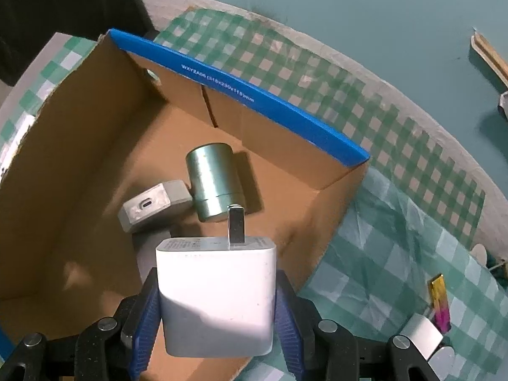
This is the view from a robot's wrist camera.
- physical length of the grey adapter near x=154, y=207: 0.07 m
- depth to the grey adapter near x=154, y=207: 0.20 m
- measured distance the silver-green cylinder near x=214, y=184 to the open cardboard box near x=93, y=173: 0.15 m
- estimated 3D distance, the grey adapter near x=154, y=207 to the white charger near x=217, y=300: 0.12 m
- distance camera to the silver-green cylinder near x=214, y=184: 0.21 m
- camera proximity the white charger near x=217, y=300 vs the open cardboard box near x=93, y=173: The white charger
